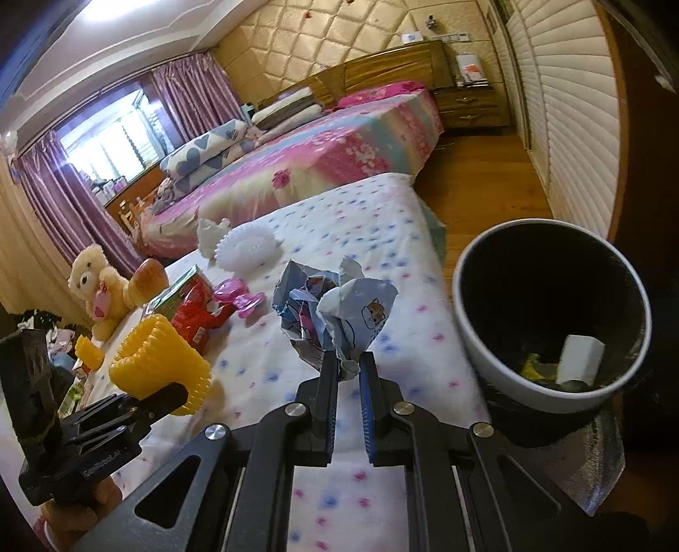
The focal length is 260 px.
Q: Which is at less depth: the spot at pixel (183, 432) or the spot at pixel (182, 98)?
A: the spot at pixel (183, 432)
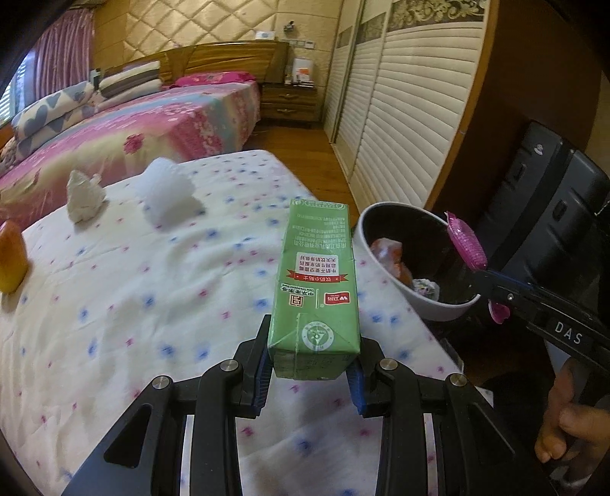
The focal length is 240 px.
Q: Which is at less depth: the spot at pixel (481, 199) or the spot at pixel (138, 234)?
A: the spot at pixel (138, 234)
